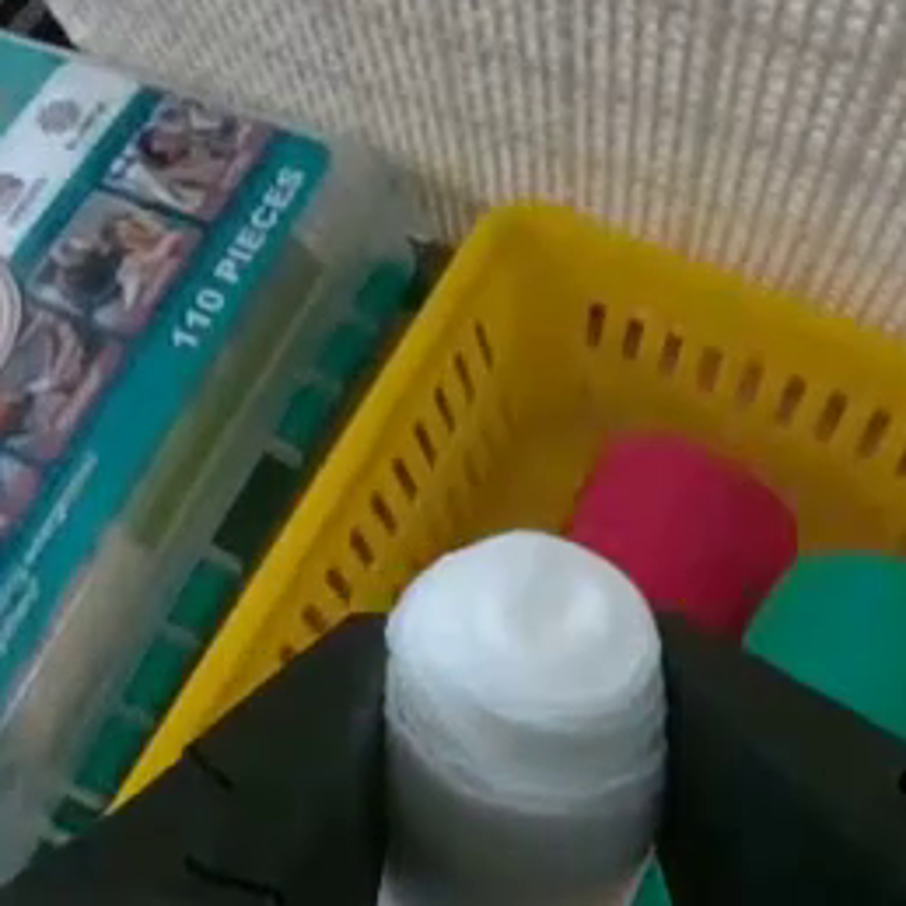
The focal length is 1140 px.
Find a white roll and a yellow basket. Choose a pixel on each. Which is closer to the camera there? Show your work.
White roll: at (508, 687), depth ≈ 8.5 cm
Yellow basket: at (879, 428), depth ≈ 18.9 cm
Depths: 8.5 < 18.9
Closer: white roll
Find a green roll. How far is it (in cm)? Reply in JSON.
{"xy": [879, 638], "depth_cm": 14.9}
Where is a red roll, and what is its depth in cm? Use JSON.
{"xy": [690, 515], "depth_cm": 18.3}
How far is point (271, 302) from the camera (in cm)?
20.3
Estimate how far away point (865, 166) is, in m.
0.160
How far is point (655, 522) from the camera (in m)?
0.183
